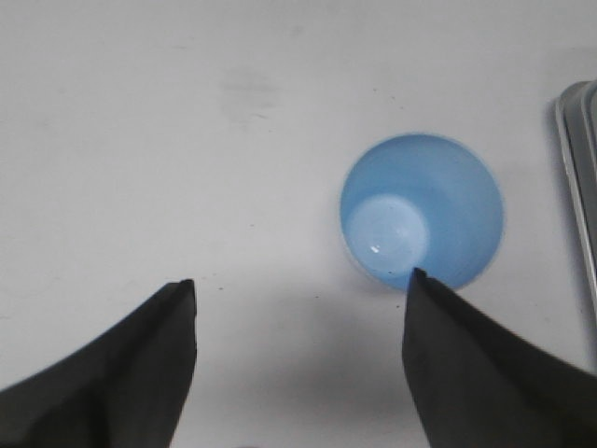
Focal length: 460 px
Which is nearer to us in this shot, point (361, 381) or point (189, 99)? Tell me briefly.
Looking at point (361, 381) and point (189, 99), the camera sits closer to point (361, 381).

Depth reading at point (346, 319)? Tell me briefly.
From where the picture was taken, point (346, 319) is about 0.275 meters away.

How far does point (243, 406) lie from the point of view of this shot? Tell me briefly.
In this image, the depth of point (243, 406) is roughly 0.262 meters.

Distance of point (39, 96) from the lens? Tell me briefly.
Looking through the camera, point (39, 96) is about 0.306 meters away.

